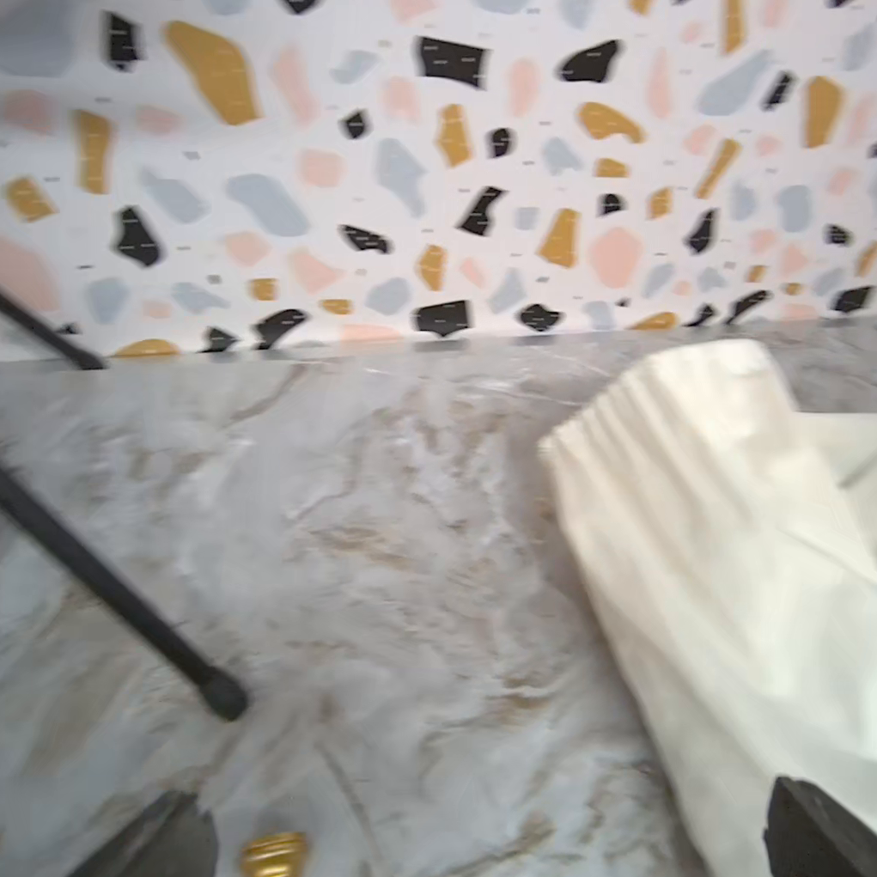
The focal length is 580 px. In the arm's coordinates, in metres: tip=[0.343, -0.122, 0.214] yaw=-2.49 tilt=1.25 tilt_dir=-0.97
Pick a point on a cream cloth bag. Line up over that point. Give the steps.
Cream cloth bag: at (783, 669)
Where the gripper would land: below the picture
Error right in the picture ~ 0.152 m
Error up in the picture ~ 0.099 m
Picture right, in the arm's axes = (cos(yaw), sin(yaw)) = (cos(-2.49), sin(-2.49)) = (-0.795, -0.606)
Picture up, in the arm's axes = (-sin(yaw), cos(yaw)) = (0.606, -0.795)
Move = error right * picture right + error up * picture up = 0.152 * (-0.795, -0.606) + 0.099 * (0.606, -0.795) = (-0.061, -0.171) m
Goal = tip + move = (0.343, -0.122) + (-0.061, -0.171) = (0.282, -0.293) m
Length of the move = sqrt((-0.061)**2 + (-0.171)**2) = 0.182 m
Lined up to begin with (within 0.02 m)? 0.182 >= 0.02, so no
